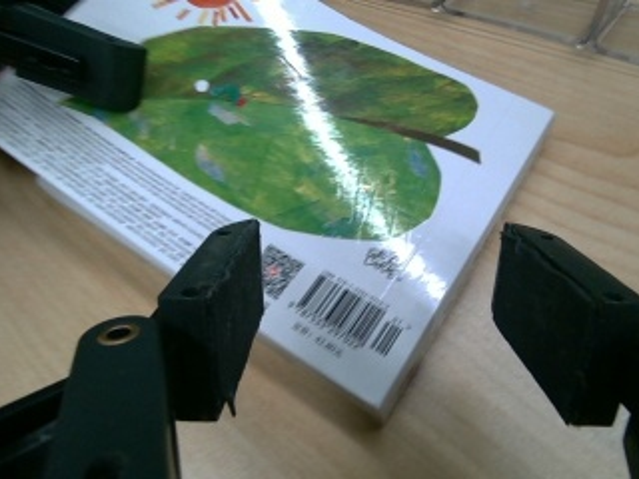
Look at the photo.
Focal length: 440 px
### Estimate how far from the lens the point at column 132, row 106 is. I need it in mm. Tell me briefly.
The depth is 169mm.

### Estimate how far from the lens the point at column 106, row 358 is. I need it in mm. Tell me briefly.
The depth is 64mm.

### Estimate how far from the lens the point at column 334, row 398 is. I need it in mm. Tell me briefly.
The depth is 129mm.

### Estimate how far from the lens the point at column 8, row 260 is. I need it in mm. Tell me briefly.
The depth is 184mm.

